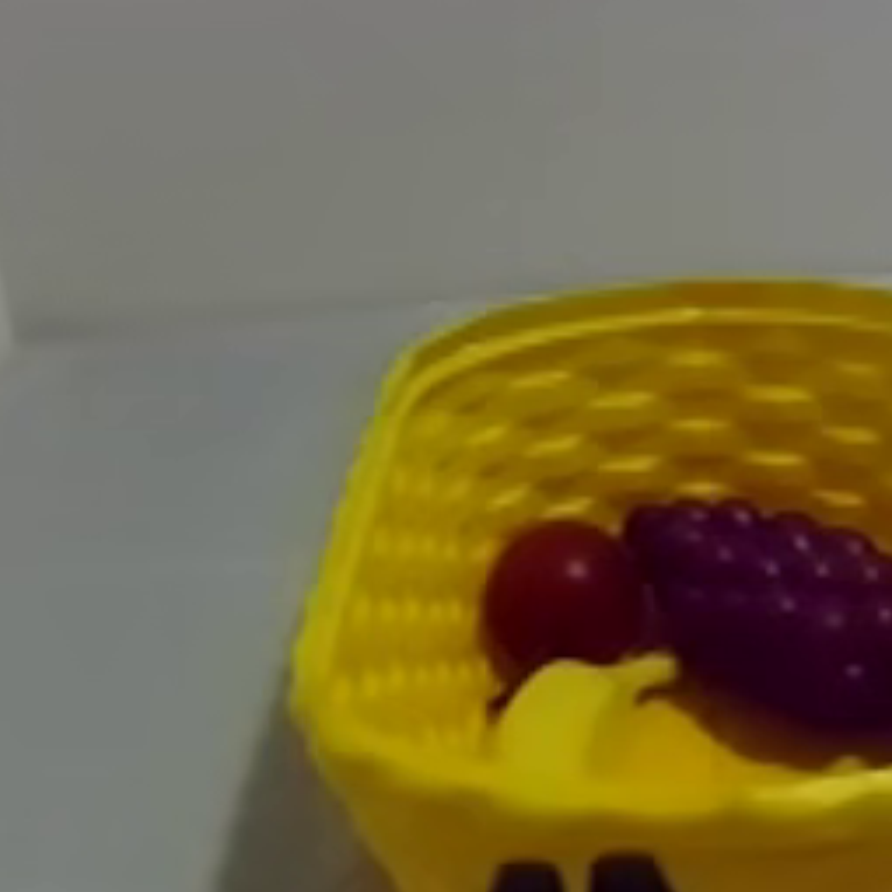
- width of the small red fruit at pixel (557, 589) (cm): 4.8
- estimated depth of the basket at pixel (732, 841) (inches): 9.1
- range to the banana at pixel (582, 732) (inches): 14.7
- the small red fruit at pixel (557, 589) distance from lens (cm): 41.2
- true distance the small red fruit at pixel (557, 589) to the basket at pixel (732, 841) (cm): 18.8
